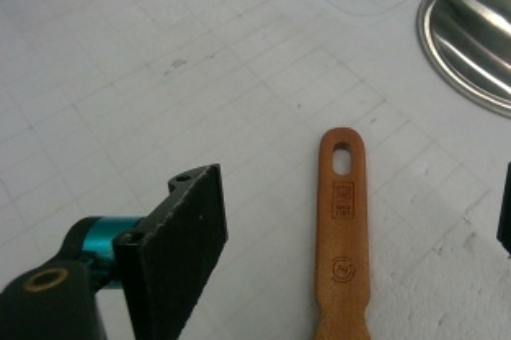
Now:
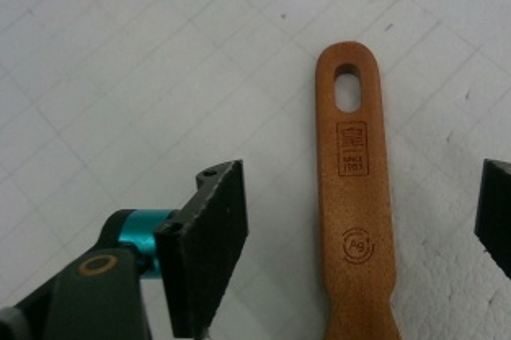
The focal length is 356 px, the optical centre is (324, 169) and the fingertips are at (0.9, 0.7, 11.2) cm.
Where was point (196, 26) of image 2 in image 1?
[235, 107]
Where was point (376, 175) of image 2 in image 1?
[359, 220]
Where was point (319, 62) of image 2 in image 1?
[322, 139]
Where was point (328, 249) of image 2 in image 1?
[321, 270]
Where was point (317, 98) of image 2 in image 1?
[319, 163]
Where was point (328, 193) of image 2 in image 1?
[324, 230]
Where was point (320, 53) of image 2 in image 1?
[324, 133]
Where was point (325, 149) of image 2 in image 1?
[323, 199]
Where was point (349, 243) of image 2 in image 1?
[337, 267]
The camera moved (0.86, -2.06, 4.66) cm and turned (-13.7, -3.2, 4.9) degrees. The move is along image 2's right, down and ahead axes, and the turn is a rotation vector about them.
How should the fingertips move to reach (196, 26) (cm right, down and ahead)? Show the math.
Same point in image 1: (235, 107)
Lens distortion: small
With the camera's turn undone = (235, 107) rotated by (13.7, 3.2, -4.9) degrees = (241, 23)
Shift in x = 241 − 196 = 45 px
Pixels from centre = 241 − 324 = -83 px
Depth = (focal length × move right − pixels from centre × move ahead) / shift = (356 × 0.86 − (-83) × 4.66) / 45 = (306.16 − (-386.78)) / 45 = 692.94 / 45 = 15.4 cm
Right of the camera = (x − centre x) × depth / focal length = (196 − 324) × 15.4 / 356 = -5.5 cm
Down from the camera = (y − centre y) × depth / focal length = (26 − 169) × 15.4 / 356 = -6.2 cm
From the fingertips = (right, down, depth) − fingertips = (-5.5, -6.2, 15.4) − (0.9, 0.7, 11.2) = (-6.4, -6.9, 4.2) cm
Between the fingers? no
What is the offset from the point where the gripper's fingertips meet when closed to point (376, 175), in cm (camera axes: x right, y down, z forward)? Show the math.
Same point in image 1: (359, 220)
Lens distortion: small
With the camera's turn undone = (359, 220) rotated by (13.7, 3.2, -4.9) degrees = (380, 131)
Shift in y = 131 − 175 = -44 px
Pixels from centre = 131 − 169 = -38 px
Depth = (focal length × move down − pixels from centre × move ahead) / shift = (356 × (-2.06) − (-38) × 4.66) / (-44) = (-733.36 − (-177.08)) / (-44) = -556.28 / (-44) = 12.6 cm
Right of the camera = (x − centre x) × depth / focal length = (376 − 324) × 12.6 / 356 = 1.8 cm
Down from the camera = (y − centre y) × depth / focal length = (175 − 169) × 12.6 / 356 = 0.2 cm
From the fingertips = (right, down, depth) − fingertips = (1.8, 0.2, 12.6) − (0.9, 0.7, 11.2) = (0.9, -0.5, 1.4) cm
Between the fingers? maybe
